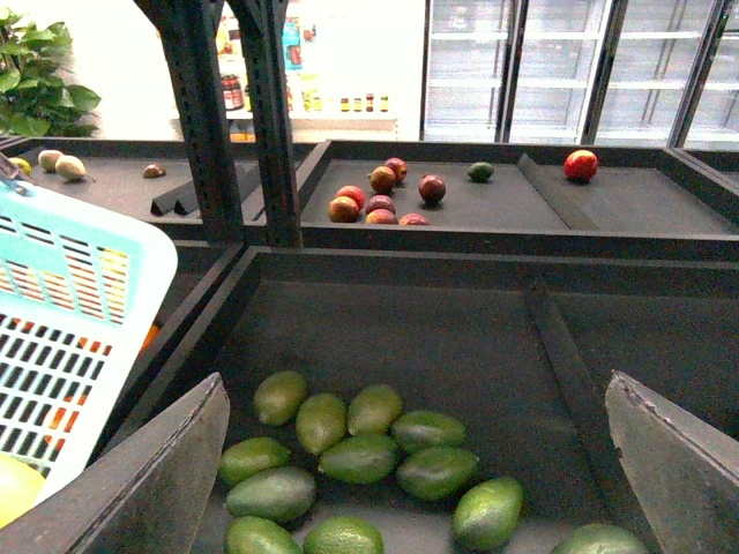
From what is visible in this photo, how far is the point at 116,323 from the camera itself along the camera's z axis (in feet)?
1.510

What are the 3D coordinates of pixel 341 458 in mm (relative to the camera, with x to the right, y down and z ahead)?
(-33, 203, 529)

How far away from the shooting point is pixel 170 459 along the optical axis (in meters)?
0.075

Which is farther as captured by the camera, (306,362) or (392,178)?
(392,178)

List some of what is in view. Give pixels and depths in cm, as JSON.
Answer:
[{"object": "avocados", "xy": [360, 458], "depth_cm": 52.7}]

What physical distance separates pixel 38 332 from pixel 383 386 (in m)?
0.410

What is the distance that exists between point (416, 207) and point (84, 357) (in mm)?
930

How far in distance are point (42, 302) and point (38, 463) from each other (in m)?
0.154

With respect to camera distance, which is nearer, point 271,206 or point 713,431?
point 713,431

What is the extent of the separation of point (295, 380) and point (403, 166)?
3.127 feet

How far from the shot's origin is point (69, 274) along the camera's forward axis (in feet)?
1.356

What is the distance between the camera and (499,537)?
462 millimetres

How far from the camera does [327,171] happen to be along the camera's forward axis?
4.991ft

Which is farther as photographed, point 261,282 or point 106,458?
point 261,282

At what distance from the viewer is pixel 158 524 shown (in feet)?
0.239

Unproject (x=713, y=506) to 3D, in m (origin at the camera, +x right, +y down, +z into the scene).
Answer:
(0.055, 0.036, 0.073)

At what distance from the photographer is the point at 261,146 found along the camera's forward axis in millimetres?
878

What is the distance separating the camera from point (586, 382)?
0.680 meters
